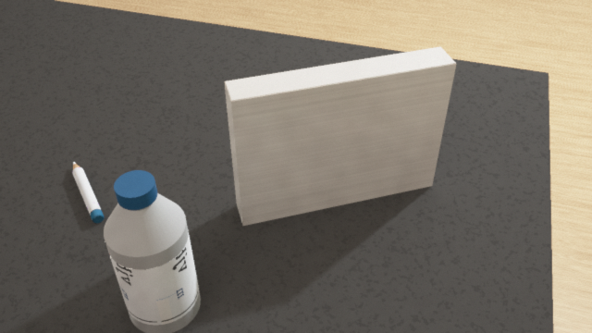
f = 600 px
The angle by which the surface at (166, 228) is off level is 57°.
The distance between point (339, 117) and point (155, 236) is 20.5 centimetres.
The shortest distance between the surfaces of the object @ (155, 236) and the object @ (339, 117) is 8.3 centimetres.
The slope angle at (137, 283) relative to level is 90°.
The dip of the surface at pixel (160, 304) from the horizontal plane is 90°.
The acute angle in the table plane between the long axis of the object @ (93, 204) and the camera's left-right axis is 61°.
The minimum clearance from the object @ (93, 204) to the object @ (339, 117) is 13.7 centimetres.
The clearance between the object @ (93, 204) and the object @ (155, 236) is 9.7 centimetres.
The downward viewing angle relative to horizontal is 41°.
